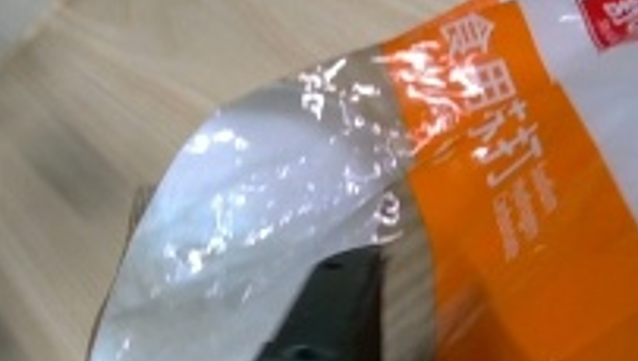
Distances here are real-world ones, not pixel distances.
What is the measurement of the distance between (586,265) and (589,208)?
0.035 feet

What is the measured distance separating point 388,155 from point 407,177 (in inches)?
0.82

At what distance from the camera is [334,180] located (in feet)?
0.519

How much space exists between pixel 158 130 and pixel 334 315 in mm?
189

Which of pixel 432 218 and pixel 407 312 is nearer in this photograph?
pixel 407 312

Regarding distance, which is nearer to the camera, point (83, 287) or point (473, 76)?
point (473, 76)

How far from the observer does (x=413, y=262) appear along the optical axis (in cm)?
11.5

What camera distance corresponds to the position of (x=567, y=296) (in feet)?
0.316

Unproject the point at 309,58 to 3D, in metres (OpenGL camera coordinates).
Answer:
(-0.002, 0.040, -0.236)

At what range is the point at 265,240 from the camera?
15.4 centimetres

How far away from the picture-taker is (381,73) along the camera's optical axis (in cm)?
17.0

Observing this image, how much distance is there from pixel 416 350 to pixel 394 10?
0.155 metres

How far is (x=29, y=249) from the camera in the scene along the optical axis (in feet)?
0.870

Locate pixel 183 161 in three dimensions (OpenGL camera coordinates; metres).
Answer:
(-0.032, 0.004, -0.176)

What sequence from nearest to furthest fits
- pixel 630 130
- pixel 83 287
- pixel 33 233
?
1. pixel 630 130
2. pixel 83 287
3. pixel 33 233

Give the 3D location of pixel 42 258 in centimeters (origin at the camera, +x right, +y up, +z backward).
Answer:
(-9.5, -2.9, -25.9)

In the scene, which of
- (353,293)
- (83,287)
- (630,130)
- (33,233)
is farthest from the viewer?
(33,233)

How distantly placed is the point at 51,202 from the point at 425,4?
155 mm

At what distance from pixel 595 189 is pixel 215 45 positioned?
0.188m

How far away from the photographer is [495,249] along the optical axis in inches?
4.42

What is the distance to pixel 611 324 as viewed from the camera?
85mm

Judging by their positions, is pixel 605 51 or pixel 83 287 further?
pixel 83 287

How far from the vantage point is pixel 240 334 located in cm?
12.7
